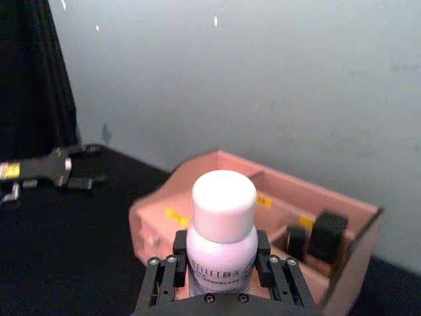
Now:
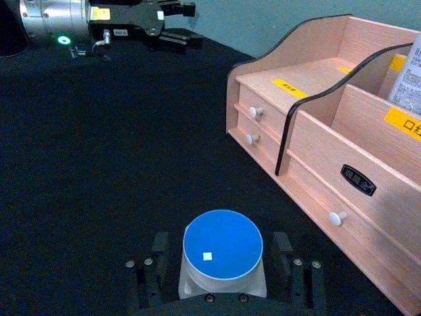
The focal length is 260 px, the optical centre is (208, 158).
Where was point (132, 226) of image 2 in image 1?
out of view
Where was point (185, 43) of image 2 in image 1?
[90, 187]
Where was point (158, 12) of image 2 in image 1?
[66, 162]
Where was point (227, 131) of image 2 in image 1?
[135, 255]
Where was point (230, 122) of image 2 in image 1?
[137, 246]
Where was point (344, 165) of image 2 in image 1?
hidden
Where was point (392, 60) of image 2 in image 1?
hidden
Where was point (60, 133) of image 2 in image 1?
out of view
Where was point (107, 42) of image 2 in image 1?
[16, 195]
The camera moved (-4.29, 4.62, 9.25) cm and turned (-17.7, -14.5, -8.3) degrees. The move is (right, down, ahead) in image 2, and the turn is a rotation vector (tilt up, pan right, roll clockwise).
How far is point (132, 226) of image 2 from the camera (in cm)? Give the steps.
Match in image 1: out of view, so can't triangulate
Depth ≈ 25.0 cm
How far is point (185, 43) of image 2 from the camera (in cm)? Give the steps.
Match in image 1: (90, 187)
Lens distortion: small
Corrected for the turn = (90, 187) rotated by (17.7, 14.5, 8.3) degrees = (164, 95)
Disparity in y = 95 - 43 = 52 px
Pixels from centre = 95 - 158 = -63 px
Depth = (focal length · move down - pixels from centre · move ahead) / disparity = (260 · 4.62 - (-63) · 9.25) / 52 = (1201.2 - (-582.75)) / 52 = 1783.95 / 52 = 34.3 cm
